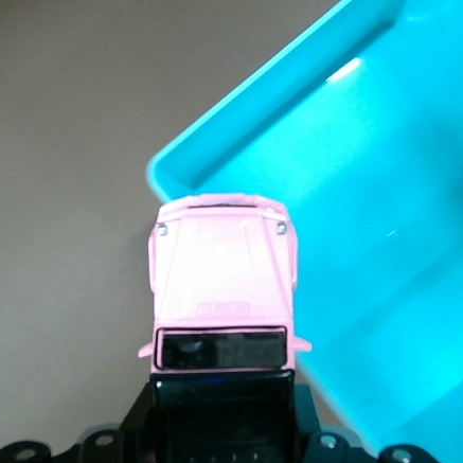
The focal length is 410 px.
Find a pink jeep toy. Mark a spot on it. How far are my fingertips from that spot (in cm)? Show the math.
Where the fingertips would meet: at (230, 405), depth ≈ 16.4 cm
Pink jeep toy: at (223, 249), depth ≈ 15.4 cm
Ahead = object depth − fingertip depth = 15.4 − 16.4 = -1.0 cm
Right of the fingertips ≈ -0.2 cm
Down from the fingertips ≈ -6.2 cm
Distance = √(ahead² + right² + down²) = √((-1.0)² + (-0.2)² + (-6.2)²) = 6.3 cm
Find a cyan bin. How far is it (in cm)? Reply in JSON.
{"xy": [420, 137], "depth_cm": 33.7}
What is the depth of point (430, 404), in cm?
36.5
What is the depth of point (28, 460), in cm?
10.5
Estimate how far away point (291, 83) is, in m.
0.30
